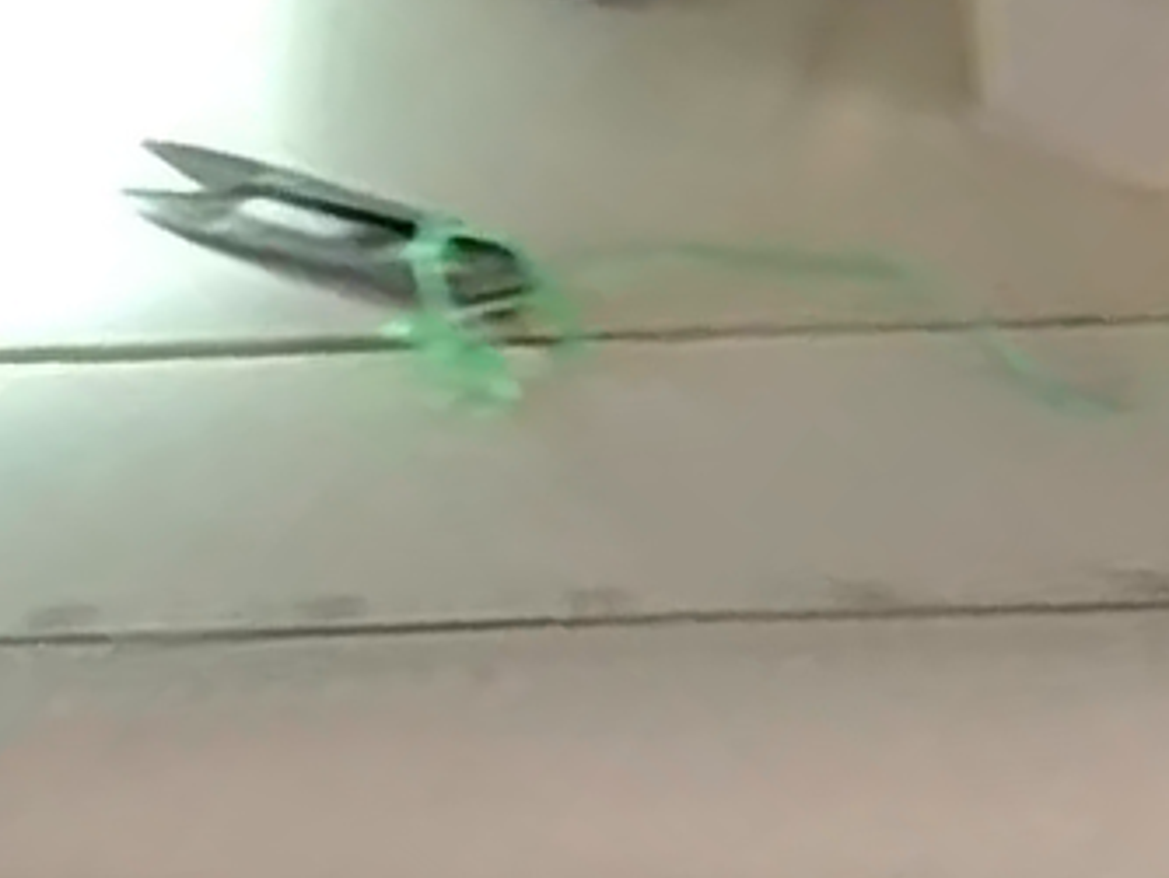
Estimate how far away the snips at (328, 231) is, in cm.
45.9
